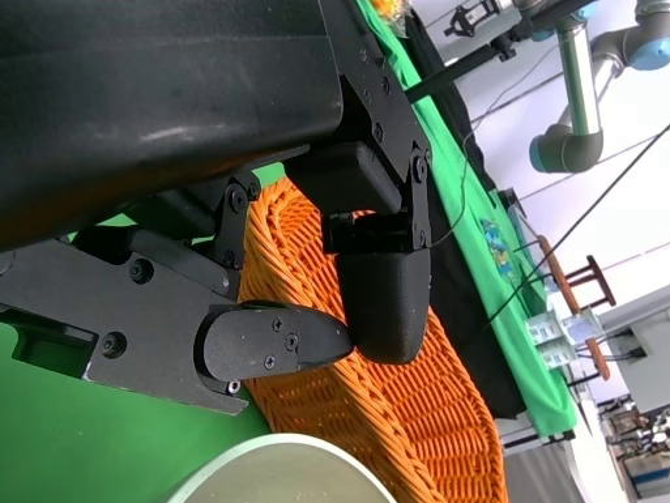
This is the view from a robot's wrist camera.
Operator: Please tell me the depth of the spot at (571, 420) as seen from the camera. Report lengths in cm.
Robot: 89.3 centimeters
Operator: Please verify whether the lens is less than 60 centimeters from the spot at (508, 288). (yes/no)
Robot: no
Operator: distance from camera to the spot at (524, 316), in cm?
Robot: 94.9 centimeters
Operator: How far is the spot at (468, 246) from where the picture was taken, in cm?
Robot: 89.1 centimeters
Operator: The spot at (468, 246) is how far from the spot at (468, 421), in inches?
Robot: 19.0 inches
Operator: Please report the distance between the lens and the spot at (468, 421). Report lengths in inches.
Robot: 17.8 inches
